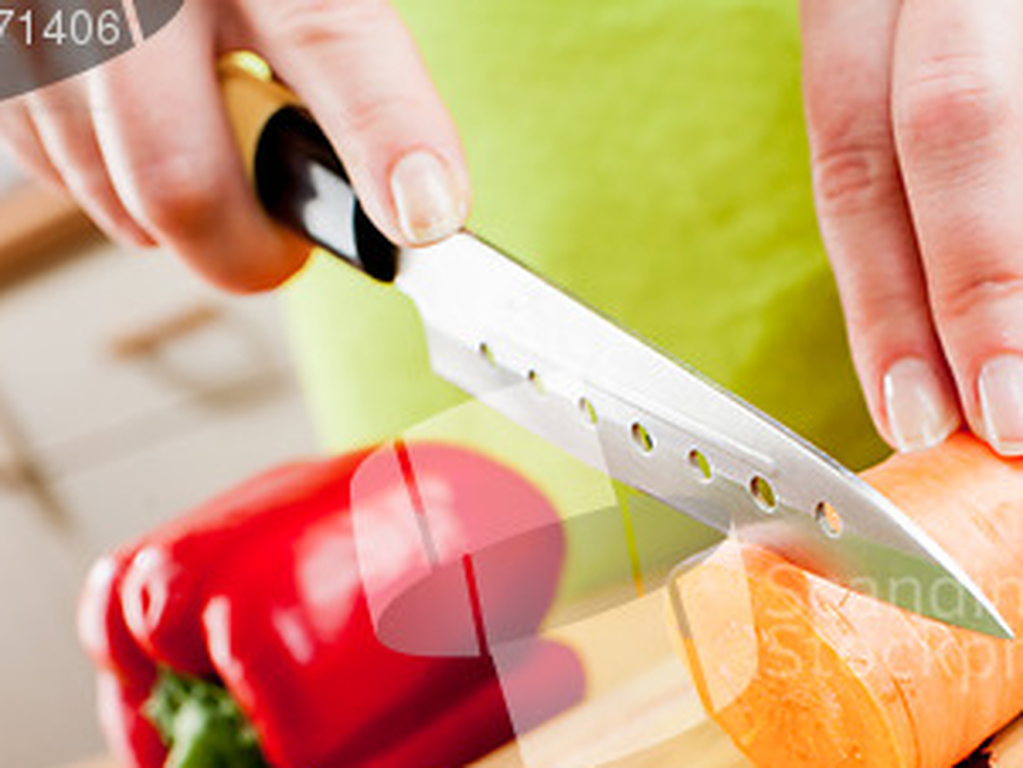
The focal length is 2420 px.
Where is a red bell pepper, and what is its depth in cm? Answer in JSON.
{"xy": [327, 637], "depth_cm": 54.3}
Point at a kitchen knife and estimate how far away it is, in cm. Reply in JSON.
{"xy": [603, 382], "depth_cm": 41.0}
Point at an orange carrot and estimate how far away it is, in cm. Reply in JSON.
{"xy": [1021, 552], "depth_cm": 42.0}
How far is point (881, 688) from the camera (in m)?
0.396
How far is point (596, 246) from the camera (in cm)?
57.5
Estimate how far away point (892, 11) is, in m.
0.429
